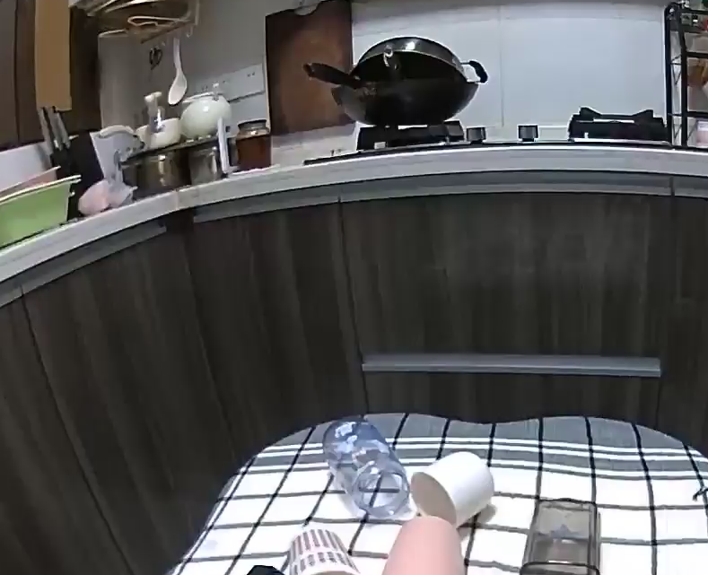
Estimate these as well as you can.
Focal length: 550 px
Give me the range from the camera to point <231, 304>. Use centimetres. About 118.1 centimetres.
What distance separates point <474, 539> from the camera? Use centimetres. About 47.9 centimetres.
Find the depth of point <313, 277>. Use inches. About 43.0 inches.
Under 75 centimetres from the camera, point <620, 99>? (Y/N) N.
